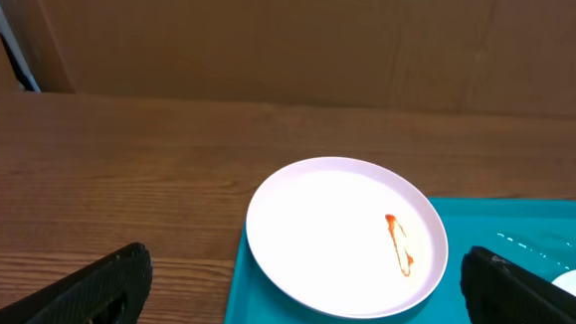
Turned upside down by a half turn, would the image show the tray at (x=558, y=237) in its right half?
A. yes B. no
B. no
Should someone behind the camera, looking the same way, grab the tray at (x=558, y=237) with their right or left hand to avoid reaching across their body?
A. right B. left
A. right
